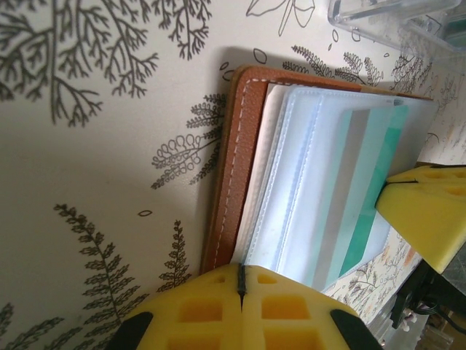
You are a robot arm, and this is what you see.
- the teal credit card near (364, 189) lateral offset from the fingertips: 2.2 inches right
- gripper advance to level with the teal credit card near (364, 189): 1.7 inches
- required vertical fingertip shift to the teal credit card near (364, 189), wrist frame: 0.4 inches up
